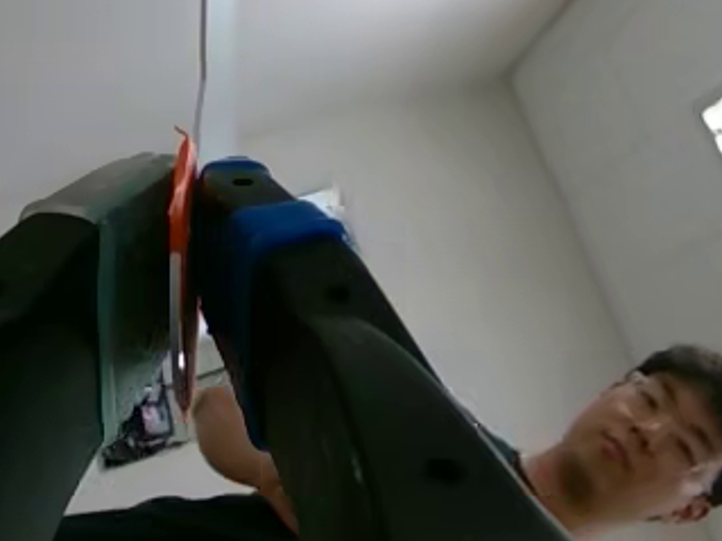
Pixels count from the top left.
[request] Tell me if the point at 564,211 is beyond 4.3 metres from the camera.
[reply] no
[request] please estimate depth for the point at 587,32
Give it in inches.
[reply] Maybe 90 inches.
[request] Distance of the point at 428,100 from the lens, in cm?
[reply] Roughly 267 centimetres from the viewpoint.
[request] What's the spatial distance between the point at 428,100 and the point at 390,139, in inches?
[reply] Approximately 7 inches.
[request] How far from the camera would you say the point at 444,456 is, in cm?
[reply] It's about 7 centimetres away.
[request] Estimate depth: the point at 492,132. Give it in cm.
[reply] Somewhere near 269 centimetres.
